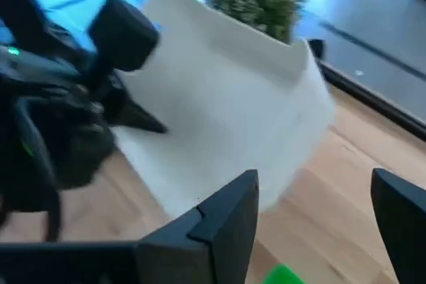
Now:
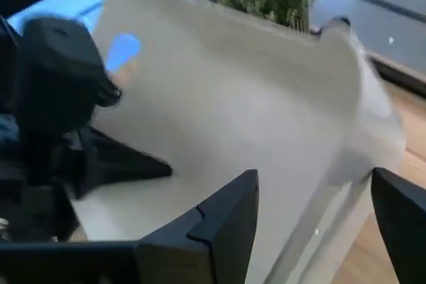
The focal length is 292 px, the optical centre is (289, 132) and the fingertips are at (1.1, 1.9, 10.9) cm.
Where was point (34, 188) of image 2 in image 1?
[91, 103]
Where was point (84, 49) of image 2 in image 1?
[148, 23]
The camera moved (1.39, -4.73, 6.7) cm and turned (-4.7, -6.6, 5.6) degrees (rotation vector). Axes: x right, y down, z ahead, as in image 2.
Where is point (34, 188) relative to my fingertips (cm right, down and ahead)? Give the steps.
Match in image 1: (91, 103)
Lens distortion: small
Corrected for the turn = (91, 103) rotated by (4.7, 6.6, -5.6) degrees = (132, 98)
Parallax in x = 132 - 34 = 98 px
Pixels from centre = 132 - 289 = -157 px
Depth = (focal length * move right - pixels from centre * move ahead) / parallax = (292 * 1.39 - (-157) * 6.7) / 98 = (405.88 - (-1051.9)) / 98 = 1457.78 / 98 = 14.9 cm
Right of the camera ≈ -13.2 cm
Down from the camera ≈ 2.9 cm
From the fingertips = (right, down, depth) - fingertips = (-13.2, 2.9, 14.9) - (1.1, 1.9, 10.9) = (-14.3, 1.0, 4.0) cm
If I closed now, would that point be between the fingertips? no
